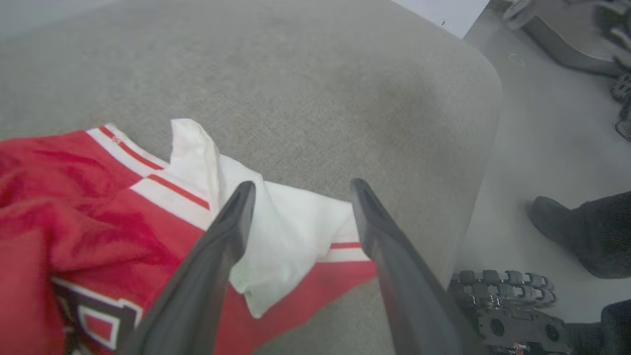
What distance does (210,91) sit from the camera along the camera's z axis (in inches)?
8.51

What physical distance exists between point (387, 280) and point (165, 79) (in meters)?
0.24

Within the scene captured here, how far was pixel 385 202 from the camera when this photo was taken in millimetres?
204

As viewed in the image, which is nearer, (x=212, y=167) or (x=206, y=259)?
(x=206, y=259)

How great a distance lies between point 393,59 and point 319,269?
0.941ft

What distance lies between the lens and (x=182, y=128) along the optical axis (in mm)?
160

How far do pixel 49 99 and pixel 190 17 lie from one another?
17.0cm

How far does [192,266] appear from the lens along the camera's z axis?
65 millimetres

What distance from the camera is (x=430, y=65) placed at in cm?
33.5

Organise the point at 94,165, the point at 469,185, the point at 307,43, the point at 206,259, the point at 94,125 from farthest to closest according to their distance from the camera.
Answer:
the point at 307,43
the point at 469,185
the point at 94,125
the point at 94,165
the point at 206,259

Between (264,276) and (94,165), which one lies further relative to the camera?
(94,165)

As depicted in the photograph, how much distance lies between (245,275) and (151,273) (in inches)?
1.78

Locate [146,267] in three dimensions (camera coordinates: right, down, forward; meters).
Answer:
(-0.083, 0.048, 0.117)

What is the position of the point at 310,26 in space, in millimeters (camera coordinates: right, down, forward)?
(-5, -188, 316)

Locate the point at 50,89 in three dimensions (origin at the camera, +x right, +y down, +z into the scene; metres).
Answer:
(-0.219, -0.066, 0.189)

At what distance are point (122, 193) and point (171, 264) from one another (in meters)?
0.05

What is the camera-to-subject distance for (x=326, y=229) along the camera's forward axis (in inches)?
6.19

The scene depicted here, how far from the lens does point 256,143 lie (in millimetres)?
197

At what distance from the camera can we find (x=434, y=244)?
197 millimetres

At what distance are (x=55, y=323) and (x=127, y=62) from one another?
0.22 m

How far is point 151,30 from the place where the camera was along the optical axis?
0.832 feet

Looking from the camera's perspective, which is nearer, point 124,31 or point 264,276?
point 264,276

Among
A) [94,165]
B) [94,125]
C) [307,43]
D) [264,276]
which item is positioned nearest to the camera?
[264,276]
